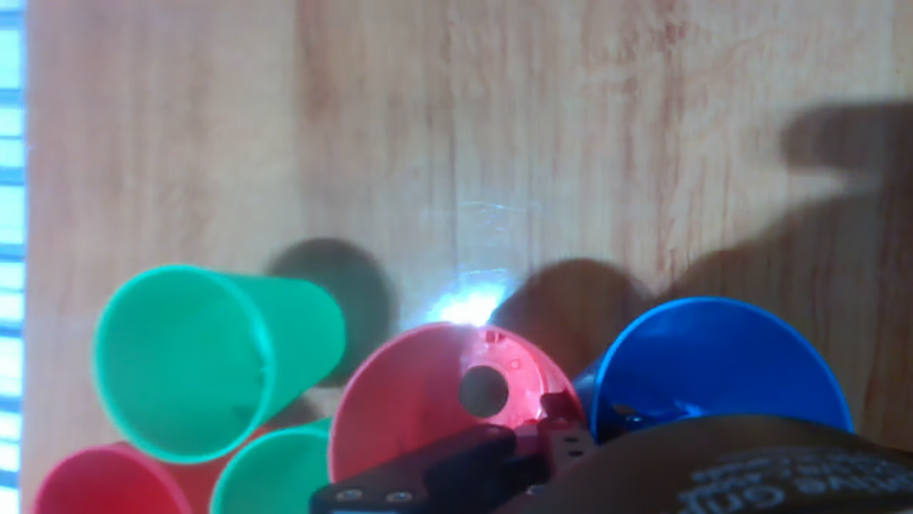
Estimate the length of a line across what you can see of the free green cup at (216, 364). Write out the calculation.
Real size ≈ 7.0 cm
Edges: (204, 460), (228, 275)
Size in pixels = √((228 − 204)² + (460 − 275)²) = 187 px
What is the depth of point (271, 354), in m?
0.241
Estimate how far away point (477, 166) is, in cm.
31.2
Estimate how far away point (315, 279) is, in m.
0.333
